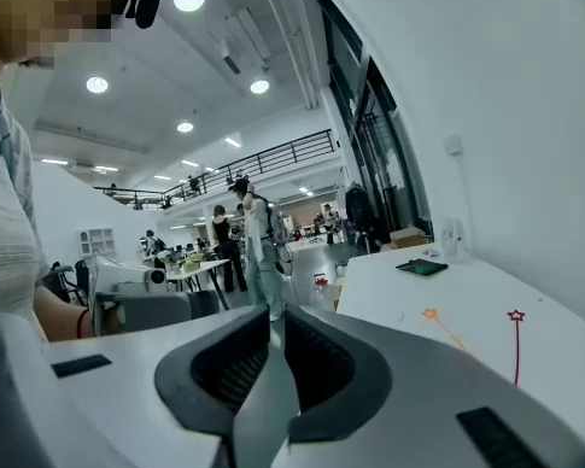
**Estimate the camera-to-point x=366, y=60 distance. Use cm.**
150 centimetres.

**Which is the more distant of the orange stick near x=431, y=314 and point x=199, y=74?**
Point x=199, y=74.

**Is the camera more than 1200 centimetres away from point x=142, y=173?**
No.

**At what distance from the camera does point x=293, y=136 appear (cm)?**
517 centimetres.

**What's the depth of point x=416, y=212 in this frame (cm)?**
191 centimetres.

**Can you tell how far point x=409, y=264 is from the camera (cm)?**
76 centimetres.

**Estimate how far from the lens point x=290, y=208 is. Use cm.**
584 centimetres.

